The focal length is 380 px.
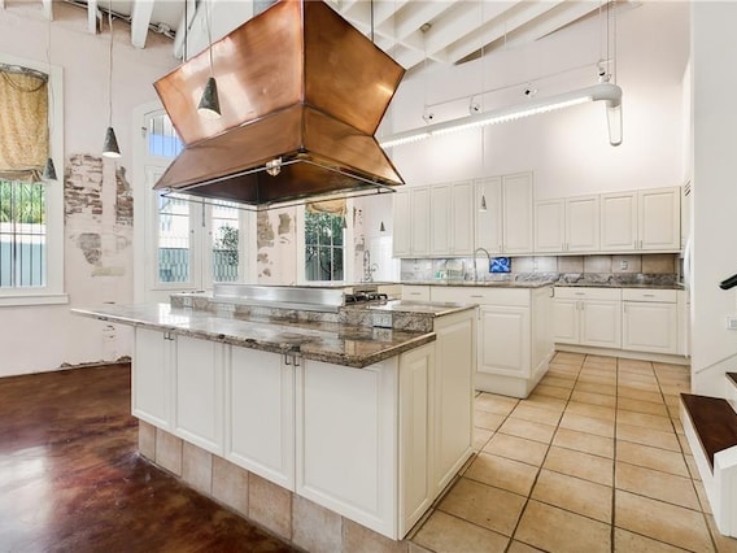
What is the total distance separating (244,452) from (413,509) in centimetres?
86

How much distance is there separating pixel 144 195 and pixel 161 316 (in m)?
3.46

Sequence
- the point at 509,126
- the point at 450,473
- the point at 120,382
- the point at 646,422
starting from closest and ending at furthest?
1. the point at 450,473
2. the point at 646,422
3. the point at 120,382
4. the point at 509,126

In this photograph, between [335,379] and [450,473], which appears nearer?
[335,379]

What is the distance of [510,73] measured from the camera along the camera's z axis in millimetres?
5791

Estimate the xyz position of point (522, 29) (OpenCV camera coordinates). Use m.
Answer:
(2.26, -3.64, 5.60)

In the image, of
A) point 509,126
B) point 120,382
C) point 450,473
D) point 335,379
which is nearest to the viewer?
point 335,379

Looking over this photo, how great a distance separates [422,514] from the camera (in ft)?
5.46

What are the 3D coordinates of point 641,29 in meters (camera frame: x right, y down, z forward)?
(3.44, -3.12, 4.82)

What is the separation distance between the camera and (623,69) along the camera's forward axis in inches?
195

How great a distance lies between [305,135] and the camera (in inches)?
68.0

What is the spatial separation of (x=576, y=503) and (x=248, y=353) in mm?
1753

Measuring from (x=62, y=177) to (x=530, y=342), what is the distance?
5488 millimetres

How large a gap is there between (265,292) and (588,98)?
3.42 meters

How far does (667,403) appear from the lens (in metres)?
3.19

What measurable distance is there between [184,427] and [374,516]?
4.19 ft

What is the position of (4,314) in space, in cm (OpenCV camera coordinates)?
(-410, 43, 417)

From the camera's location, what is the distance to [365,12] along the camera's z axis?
15.6ft

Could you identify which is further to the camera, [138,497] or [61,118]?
[61,118]

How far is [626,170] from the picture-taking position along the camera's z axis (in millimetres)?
4949

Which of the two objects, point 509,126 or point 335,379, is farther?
point 509,126

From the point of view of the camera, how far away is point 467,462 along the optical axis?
7.21ft

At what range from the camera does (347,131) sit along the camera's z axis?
205cm
